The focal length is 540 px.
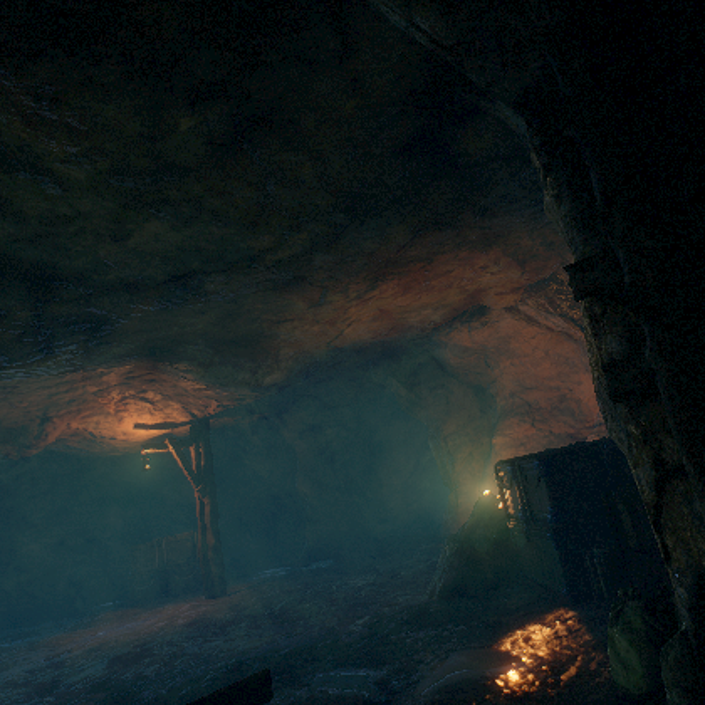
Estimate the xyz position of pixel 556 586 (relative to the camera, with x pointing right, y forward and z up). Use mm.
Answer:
(2707, 6999, -3061)

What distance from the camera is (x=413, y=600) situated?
9254mm

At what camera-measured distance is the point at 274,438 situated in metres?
20.4

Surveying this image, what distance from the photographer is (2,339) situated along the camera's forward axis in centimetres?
721

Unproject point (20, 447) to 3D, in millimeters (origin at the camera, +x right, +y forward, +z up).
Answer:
(-8214, 14760, -2316)

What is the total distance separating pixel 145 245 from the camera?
6132mm

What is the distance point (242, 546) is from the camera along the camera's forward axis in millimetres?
21437

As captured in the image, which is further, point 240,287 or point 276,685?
point 240,287

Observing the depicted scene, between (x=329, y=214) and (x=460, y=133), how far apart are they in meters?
1.68

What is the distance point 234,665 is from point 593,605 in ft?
15.2

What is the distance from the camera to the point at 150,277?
268 inches

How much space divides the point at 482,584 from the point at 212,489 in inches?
368

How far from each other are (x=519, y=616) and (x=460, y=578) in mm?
1807

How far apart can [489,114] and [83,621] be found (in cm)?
1685

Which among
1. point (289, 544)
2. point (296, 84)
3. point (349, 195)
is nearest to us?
point (296, 84)

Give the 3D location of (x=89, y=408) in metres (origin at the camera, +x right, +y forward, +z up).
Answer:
(-6.37, 14.22, -1.33)

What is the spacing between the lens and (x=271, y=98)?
4.28 meters

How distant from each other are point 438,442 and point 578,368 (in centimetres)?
461

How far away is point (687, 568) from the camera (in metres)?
3.18

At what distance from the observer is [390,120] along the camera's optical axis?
4.84m

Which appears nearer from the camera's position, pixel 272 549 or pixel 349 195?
pixel 349 195

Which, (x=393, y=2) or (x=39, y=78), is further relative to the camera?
(x=39, y=78)

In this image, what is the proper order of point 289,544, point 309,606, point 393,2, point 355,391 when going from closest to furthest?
point 393,2 < point 309,606 < point 355,391 < point 289,544
